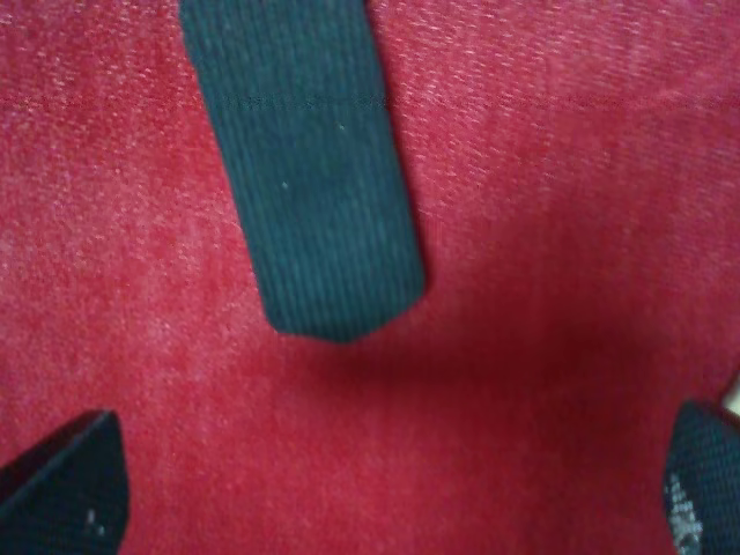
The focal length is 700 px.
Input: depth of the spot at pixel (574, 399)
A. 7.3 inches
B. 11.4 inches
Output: B.
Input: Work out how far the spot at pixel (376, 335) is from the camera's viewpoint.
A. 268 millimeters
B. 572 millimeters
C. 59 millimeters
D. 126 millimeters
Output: A.
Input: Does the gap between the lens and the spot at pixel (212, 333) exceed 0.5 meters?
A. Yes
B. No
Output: B.
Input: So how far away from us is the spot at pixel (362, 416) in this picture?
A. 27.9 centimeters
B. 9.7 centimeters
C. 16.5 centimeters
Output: A.
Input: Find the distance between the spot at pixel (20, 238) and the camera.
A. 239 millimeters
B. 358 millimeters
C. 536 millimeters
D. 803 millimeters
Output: A.
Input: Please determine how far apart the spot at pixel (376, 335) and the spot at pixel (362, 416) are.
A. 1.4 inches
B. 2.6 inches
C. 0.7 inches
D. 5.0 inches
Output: A.
